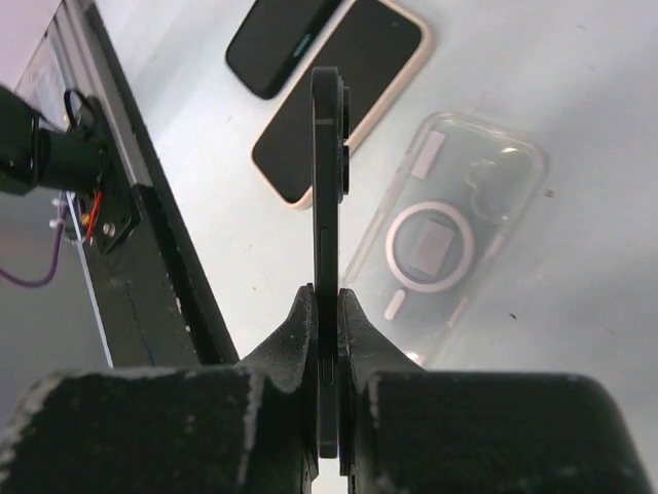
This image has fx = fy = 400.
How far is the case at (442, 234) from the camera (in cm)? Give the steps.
Physical span: about 7.8 cm
Opposite edges: (383, 201), (492, 263)
Span in the image = sqrt((492 - 383)^2 + (263 - 201)^2) = 125 px
Distance from the camera = focal length * physical span / span in the image = 400 * 7.8 / 125 = 25.0 cm
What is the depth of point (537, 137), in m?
0.216
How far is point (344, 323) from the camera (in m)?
0.105
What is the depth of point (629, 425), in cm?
18.3
